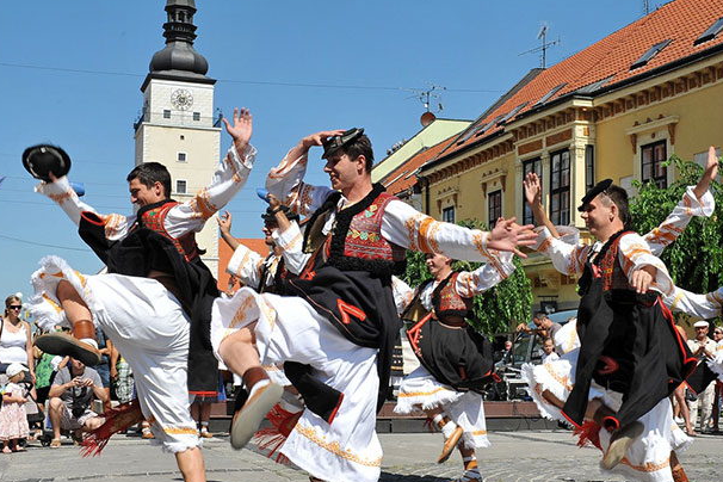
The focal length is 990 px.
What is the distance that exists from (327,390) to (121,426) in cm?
179

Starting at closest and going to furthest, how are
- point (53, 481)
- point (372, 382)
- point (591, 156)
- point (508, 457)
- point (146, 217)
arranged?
point (372, 382)
point (146, 217)
point (53, 481)
point (508, 457)
point (591, 156)

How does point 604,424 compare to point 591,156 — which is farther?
point 591,156

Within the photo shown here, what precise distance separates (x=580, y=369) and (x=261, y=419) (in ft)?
6.97

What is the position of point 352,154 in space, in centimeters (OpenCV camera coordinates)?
(-4, -43, 491)

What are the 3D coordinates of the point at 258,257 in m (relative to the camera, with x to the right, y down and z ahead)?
(-0.87, 0.14, 8.41)

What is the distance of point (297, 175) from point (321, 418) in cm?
143

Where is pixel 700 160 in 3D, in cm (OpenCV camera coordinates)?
(919, -218, 2665)

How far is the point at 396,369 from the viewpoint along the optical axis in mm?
19661

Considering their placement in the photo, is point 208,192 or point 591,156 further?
point 591,156

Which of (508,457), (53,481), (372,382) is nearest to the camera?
(372,382)

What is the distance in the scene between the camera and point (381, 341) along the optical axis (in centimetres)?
468

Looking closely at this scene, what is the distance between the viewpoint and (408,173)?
52190 mm

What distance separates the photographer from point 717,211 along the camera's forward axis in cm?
2013

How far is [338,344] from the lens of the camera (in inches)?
181

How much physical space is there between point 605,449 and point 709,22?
88.9 ft

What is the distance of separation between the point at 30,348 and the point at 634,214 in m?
14.3

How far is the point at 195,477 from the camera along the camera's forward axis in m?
5.16

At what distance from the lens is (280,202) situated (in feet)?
18.3

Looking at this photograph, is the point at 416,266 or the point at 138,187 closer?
the point at 138,187

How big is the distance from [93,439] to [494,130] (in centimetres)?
3564

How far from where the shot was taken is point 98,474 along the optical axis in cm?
843

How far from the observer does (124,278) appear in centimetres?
533
